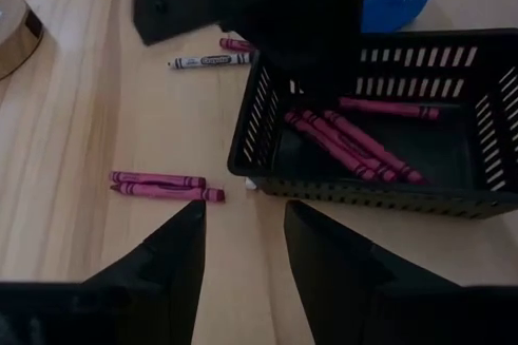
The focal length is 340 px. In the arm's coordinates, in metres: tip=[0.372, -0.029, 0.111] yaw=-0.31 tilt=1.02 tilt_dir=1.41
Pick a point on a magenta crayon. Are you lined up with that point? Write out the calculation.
Magenta crayon: at (413, 111)
Going straight down, the gripper lands at: (283, 307)
Offset right in the picture ≈ 0.106 m
Offset up in the picture ≈ 0.119 m
Picture right, in the arm's axes = (cos(yaw), sin(yaw)) = (cos(-0.31), sin(-0.31)) = (0.952, -0.305)
Picture up, in the arm's axes = (-sin(yaw), cos(yaw)) = (0.305, 0.952)
Move = offset right × picture right + offset up × picture up = 0.106 × (0.952, -0.305) + 0.119 × (0.305, 0.952) = (0.137, 0.081) m
Target = tip + move = (0.372, -0.029) + (0.137, 0.081) = (0.509, 0.052) m
Length of the move = √(0.137² + 0.081²) = 0.159 m
Lined up (within 0.02 m)? 0.159 ≥ 0.02, so no
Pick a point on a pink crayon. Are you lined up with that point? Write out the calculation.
Pink crayon: at (340, 154)
Going straight down, the gripper lands at: (283, 307)
Offset right in the picture ≈ 0.052 m
Offset up in the picture ≈ 0.094 m
Picture right, in the arm's axes = (cos(yaw), sin(yaw)) = (cos(-0.31), sin(-0.31)) = (0.952, -0.305)
Picture up, in the arm's axes = (-sin(yaw), cos(yaw)) = (0.305, 0.952)
Move = offset right × picture right + offset up × picture up = 0.052 × (0.952, -0.305) + 0.094 × (0.305, 0.952) = (0.078, 0.074) m
Target = tip + move = (0.372, -0.029) + (0.078, 0.074) = (0.450, 0.045) m
Length of the move = √(0.078² + 0.074²) = 0.108 m
Lined up (within 0.02 m)? 0.108 ≥ 0.02, so no
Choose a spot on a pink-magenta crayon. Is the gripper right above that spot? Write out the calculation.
Pink-magenta crayon: at (127, 188)
Going straight down, the gripper lands at: (283, 307)
Offset right in the picture ≈ -0.108 m
Offset up in the picture ≈ 0.090 m
Picture right, in the arm's axes = (cos(yaw), sin(yaw)) = (cos(-0.31), sin(-0.31)) = (0.952, -0.305)
Picture up, in the arm's axes = (-sin(yaw), cos(yaw)) = (0.305, 0.952)
Move = offset right × picture right + offset up × picture up = -0.108 × (0.952, -0.305) + 0.090 × (0.305, 0.952) = (-0.075, 0.119) m
Target = tip + move = (0.372, -0.029) + (-0.075, 0.119) = (0.297, 0.090) m
Length of the move = √((-0.075)² + 0.119²) = 0.141 m
Lined up (within 0.02 m)? 0.141 ≥ 0.02, so no
